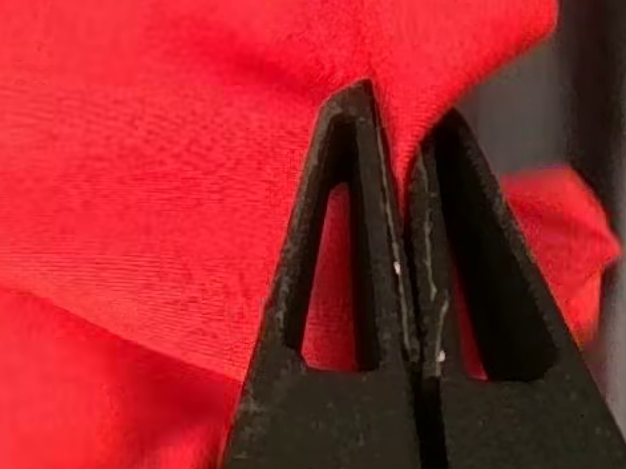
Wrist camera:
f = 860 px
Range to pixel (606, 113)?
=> 177 mm
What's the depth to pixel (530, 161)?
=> 185 mm
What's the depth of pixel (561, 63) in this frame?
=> 179 mm
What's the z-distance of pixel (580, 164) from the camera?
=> 182 mm
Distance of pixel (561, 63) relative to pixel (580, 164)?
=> 22 mm
